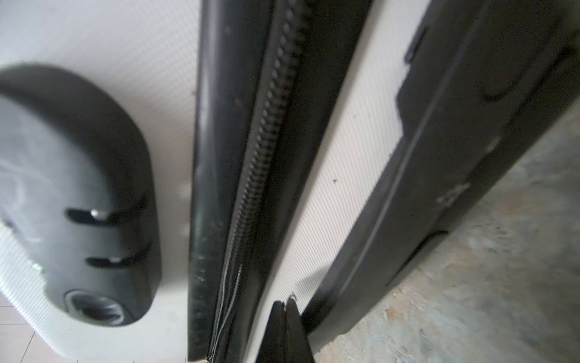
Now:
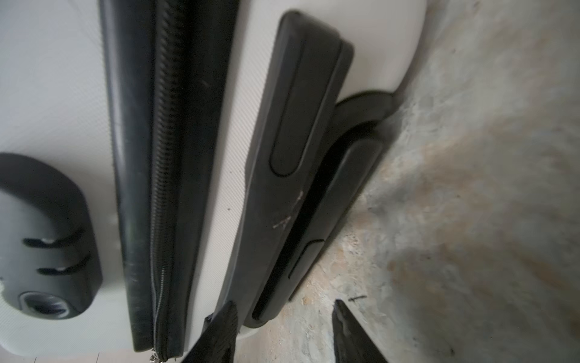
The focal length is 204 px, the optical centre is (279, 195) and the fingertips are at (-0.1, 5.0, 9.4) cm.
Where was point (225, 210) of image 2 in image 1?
[329, 183]
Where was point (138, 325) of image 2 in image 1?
[197, 333]
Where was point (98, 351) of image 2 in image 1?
[144, 357]
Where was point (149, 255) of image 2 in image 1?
[225, 245]
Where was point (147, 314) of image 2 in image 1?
[209, 321]
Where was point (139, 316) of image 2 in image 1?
[200, 324]
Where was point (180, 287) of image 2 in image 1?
[250, 292]
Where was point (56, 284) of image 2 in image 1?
[109, 281]
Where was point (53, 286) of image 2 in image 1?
[106, 283]
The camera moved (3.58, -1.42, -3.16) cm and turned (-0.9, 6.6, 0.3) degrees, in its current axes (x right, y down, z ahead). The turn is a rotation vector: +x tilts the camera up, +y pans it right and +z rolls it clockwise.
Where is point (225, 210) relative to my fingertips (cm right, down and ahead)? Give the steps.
Match in image 1: (329, 183)
Lens distortion: small
Corrected for the turn = (329, 183) rotated by (0.9, -6.6, -0.3) degrees = (305, 180)
Shift in x = 305 - 225 = 80 px
Pixels from centre = 305 - 279 = 26 px
Depth = (focal length * move right - pixels from centre * move ahead) / shift = (204 * 3.58 - 26 * (-3.16)) / 80 = (730.32 - (-82.16)) / 80 = 812.48 / 80 = 10.2 cm
Right of the camera = (x - centre x) * depth / focal length = (225 - 279) * 10.2 / 204 = -2.7 cm
Down from the camera = (y - centre y) * depth / focal length = (210 - 195) * 10.2 / 204 = 0.8 cm
Offset = (right, down, depth) - fingertips = (-2.7, 0.8, 10.2) - (-0.1, 5.0, 9.4) = (-2.6, -4.2, 0.8) cm
If I closed now, would that point be between the fingertips? no
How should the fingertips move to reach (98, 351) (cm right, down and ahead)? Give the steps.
Match in image 1: (144, 357)
Lens distortion: small, but non-square pixels can throw off triangulation
Estimated depth ≈ 15.5 cm
Right of the camera ≈ -13.9 cm
Down from the camera ≈ 11.1 cm
Offset = (right, down, depth) - fingertips = (-13.9, 11.1, 15.5) - (-0.1, 5.0, 9.4) = (-13.8, 6.1, 6.1) cm
If I closed now, would that point be between the fingertips? no
